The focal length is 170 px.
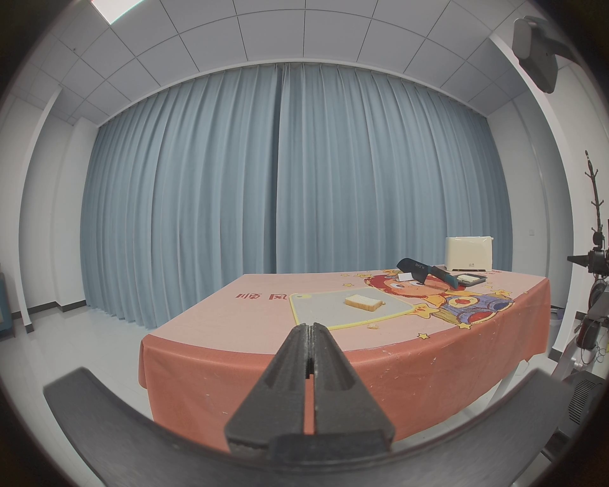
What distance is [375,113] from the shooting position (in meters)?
1.277

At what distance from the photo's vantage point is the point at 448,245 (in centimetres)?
62.9

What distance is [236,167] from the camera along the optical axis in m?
1.235

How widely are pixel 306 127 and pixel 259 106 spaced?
1.697 ft

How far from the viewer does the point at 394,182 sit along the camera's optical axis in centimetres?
127.5

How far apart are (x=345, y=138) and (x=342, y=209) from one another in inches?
25.41

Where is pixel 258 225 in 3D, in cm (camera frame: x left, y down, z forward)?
(35.0, -13.7, 123.5)

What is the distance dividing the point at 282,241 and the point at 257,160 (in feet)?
2.267

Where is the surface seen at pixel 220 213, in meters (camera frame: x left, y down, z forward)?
(0.674, -0.240, 1.245)

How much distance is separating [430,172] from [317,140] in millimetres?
1130

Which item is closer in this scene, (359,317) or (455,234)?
(359,317)

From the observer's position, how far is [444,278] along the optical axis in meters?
0.387

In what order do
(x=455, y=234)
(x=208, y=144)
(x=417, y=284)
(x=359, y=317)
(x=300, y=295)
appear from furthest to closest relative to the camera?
(x=455, y=234)
(x=208, y=144)
(x=417, y=284)
(x=300, y=295)
(x=359, y=317)

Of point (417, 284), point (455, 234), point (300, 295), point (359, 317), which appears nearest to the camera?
point (359, 317)

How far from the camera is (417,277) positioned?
505 millimetres

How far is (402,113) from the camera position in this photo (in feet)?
4.178

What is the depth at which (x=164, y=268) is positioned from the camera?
123.7 centimetres

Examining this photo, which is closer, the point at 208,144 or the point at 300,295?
the point at 300,295

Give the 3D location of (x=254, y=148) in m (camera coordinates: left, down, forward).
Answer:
(0.413, -0.789, 1.230)

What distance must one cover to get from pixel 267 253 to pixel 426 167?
166.2 centimetres

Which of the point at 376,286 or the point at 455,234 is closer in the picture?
the point at 376,286

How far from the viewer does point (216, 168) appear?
122.7 centimetres

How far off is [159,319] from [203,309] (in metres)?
1.668
